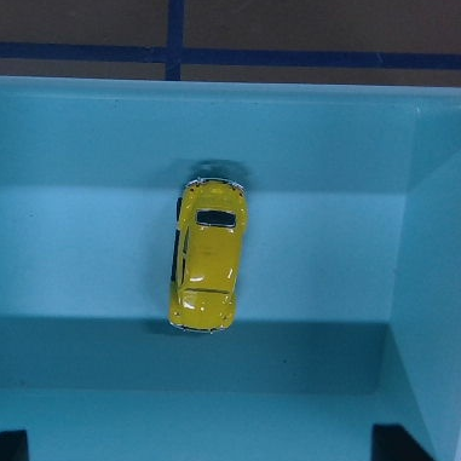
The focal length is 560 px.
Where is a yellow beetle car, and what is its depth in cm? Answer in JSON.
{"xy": [213, 203], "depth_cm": 36.9}
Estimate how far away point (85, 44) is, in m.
0.370
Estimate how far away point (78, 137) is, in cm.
38.2
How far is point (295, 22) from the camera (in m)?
0.367
